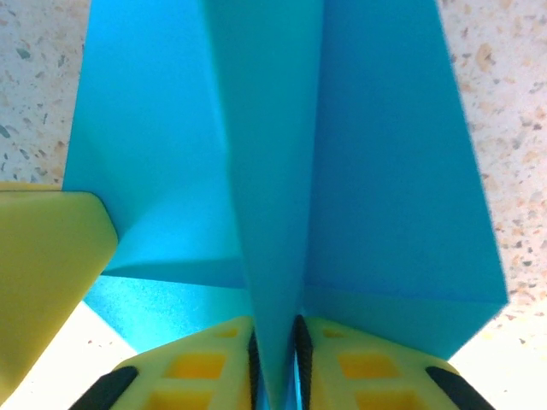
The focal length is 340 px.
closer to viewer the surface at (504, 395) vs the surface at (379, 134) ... the surface at (379, 134)
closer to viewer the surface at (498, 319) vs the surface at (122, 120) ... the surface at (122, 120)
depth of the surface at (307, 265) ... 83 mm
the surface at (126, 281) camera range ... 83 mm
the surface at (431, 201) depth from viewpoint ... 77 mm
